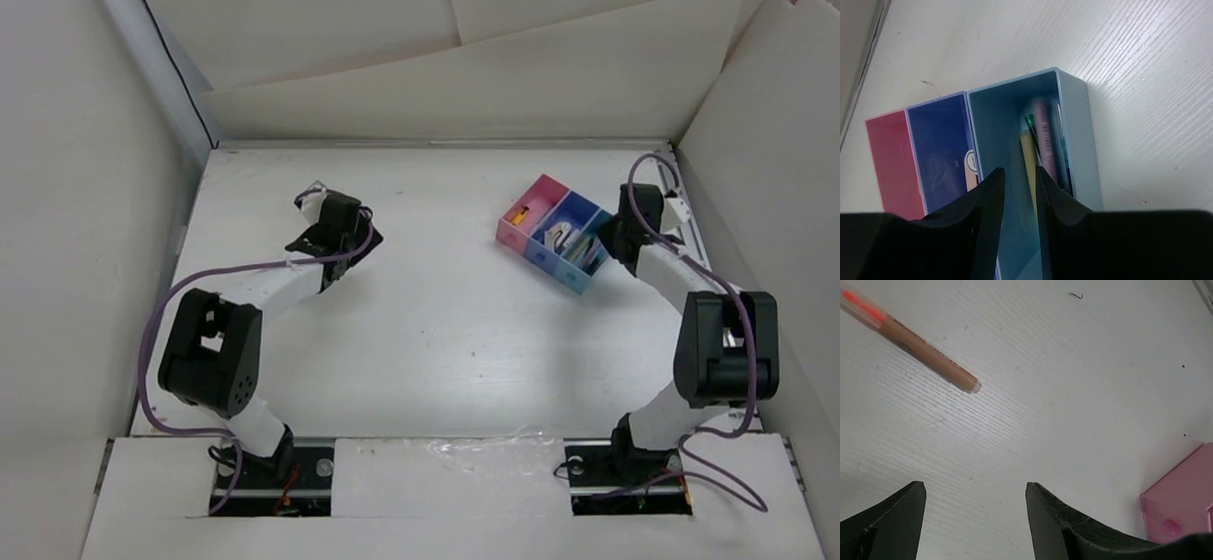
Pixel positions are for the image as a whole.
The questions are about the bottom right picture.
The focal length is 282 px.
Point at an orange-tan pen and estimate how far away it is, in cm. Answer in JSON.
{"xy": [915, 345], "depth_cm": 19.0}
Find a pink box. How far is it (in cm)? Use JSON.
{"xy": [1181, 507], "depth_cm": 31.4}
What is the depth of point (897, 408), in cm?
19.7
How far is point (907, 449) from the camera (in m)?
0.20
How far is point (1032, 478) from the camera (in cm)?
26.6
